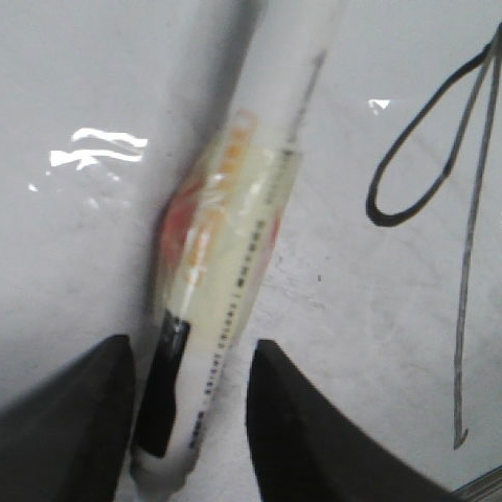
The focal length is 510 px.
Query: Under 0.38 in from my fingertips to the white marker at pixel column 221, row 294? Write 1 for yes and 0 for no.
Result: 0
